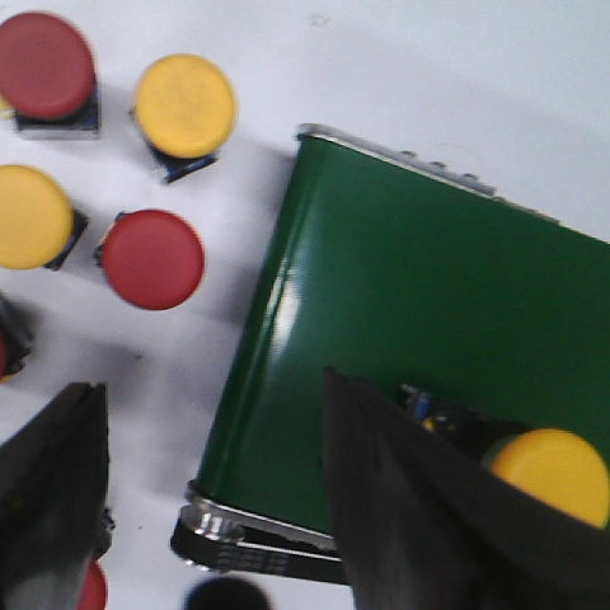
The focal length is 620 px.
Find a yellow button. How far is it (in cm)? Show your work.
Pixel: (184, 108)
Edges: (185, 55), (185, 158)
Size in pixels = 158 - 55 = 103 px
True size ≈ 3.7 cm
Depth = focal length × true size / size in pixels = 620 × 3.7 / 103 = 22.3 cm
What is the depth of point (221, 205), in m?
0.311
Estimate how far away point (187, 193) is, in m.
0.308
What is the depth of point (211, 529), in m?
0.244
